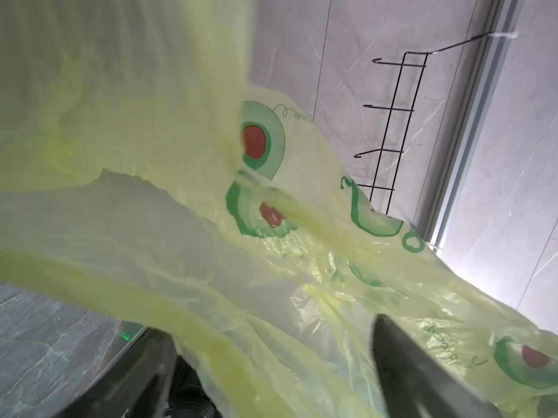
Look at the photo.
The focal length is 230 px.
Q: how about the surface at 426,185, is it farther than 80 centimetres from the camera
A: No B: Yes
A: A: No
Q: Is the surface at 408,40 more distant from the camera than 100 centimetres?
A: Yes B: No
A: B: No
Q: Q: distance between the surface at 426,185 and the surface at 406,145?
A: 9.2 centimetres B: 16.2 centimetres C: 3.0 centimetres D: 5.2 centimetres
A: A: 9.2 centimetres
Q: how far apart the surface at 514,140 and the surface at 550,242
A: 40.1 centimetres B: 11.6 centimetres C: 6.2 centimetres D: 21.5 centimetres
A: D: 21.5 centimetres
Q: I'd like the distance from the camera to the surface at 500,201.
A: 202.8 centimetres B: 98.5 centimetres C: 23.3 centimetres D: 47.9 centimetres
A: D: 47.9 centimetres
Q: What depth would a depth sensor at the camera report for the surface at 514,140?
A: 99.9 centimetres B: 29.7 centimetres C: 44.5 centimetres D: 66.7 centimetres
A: C: 44.5 centimetres
